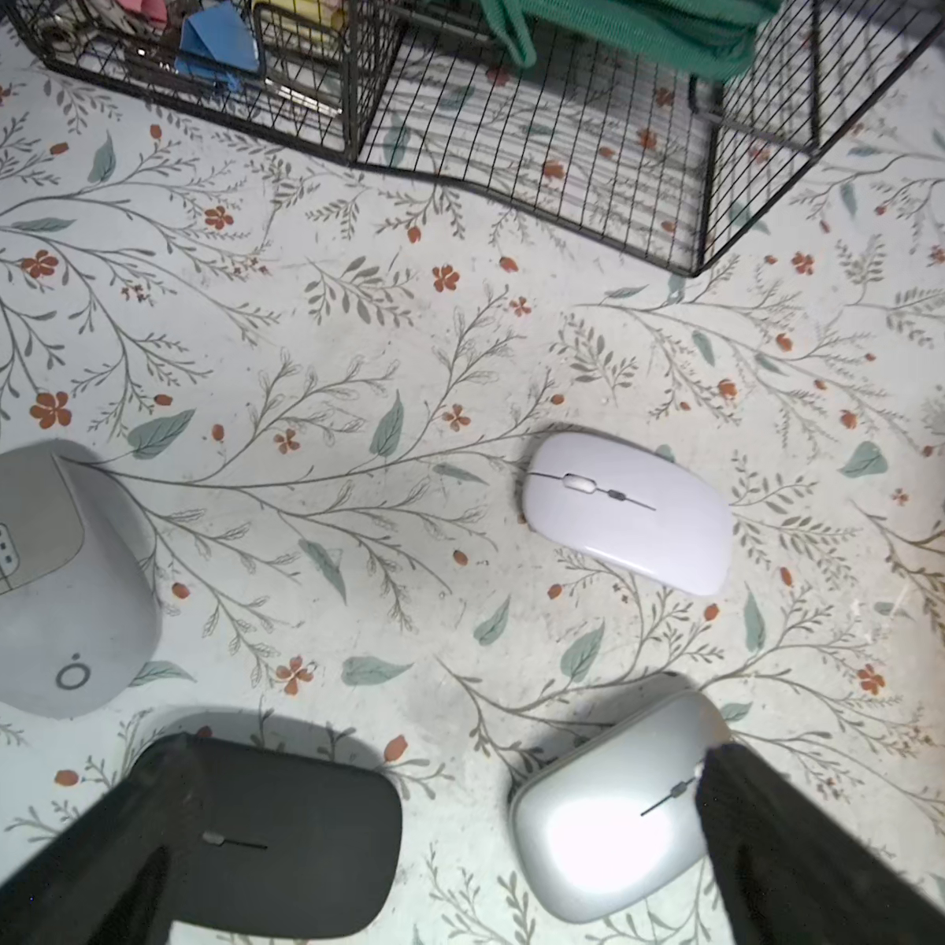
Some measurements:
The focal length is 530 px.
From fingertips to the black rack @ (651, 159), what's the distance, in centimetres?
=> 37.2
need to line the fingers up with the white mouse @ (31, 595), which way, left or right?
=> left
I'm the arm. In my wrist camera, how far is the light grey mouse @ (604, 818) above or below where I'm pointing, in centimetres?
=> down by 12.9
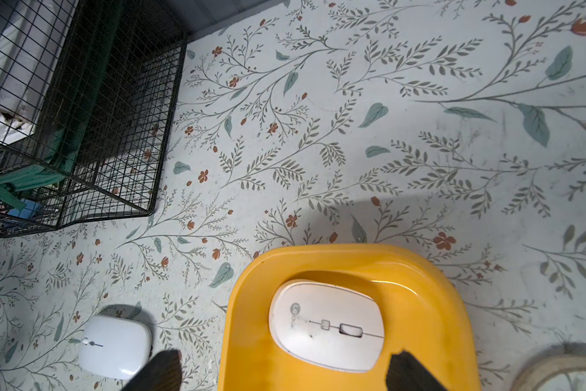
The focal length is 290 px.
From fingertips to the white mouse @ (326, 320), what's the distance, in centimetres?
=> 13.8
